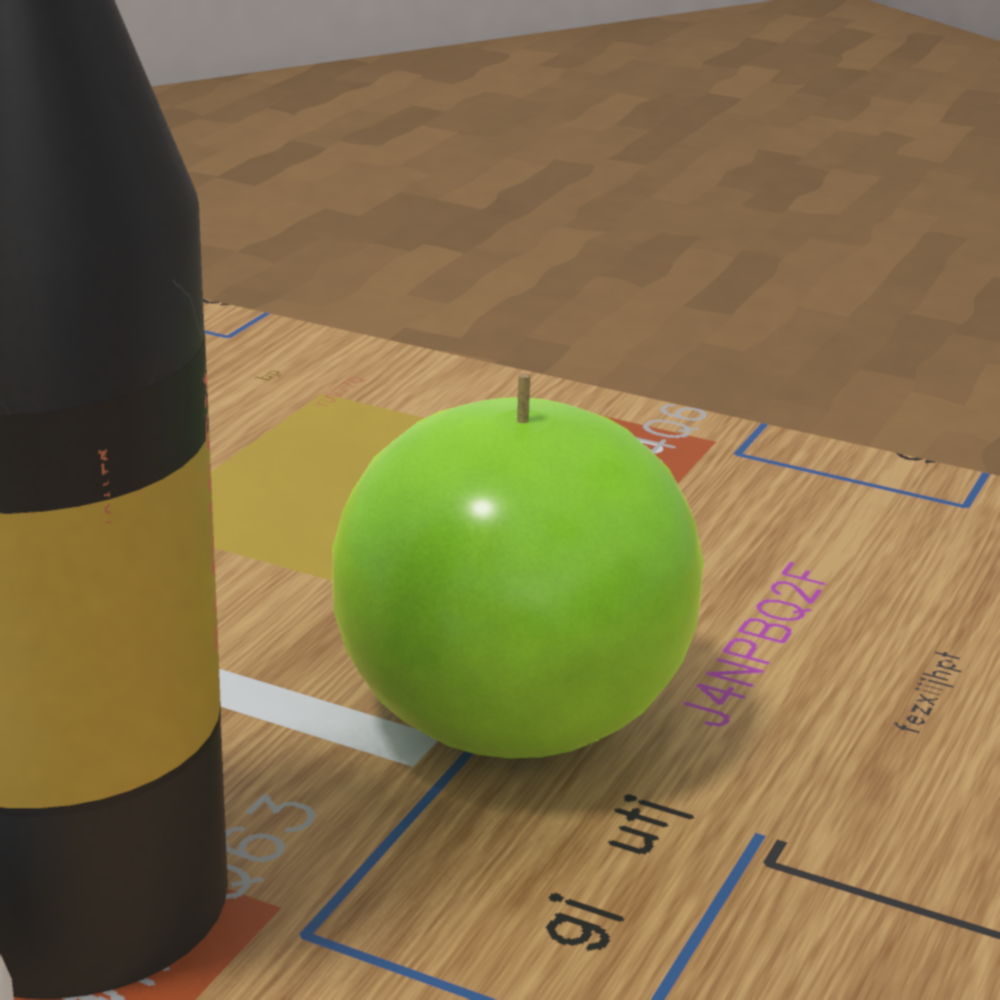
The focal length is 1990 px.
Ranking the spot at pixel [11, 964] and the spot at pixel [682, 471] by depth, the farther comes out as the spot at pixel [682, 471].
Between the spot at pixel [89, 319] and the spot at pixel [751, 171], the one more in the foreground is the spot at pixel [89, 319].
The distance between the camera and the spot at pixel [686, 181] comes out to 270.9 cm.
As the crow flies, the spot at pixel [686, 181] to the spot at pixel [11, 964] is 243.7 cm.
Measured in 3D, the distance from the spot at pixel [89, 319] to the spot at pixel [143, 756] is 8.2 cm.
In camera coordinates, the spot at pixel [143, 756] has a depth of 34.1 cm.
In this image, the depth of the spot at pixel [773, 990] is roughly 36.3 cm.
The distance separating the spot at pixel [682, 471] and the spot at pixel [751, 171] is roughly 227.0 cm.
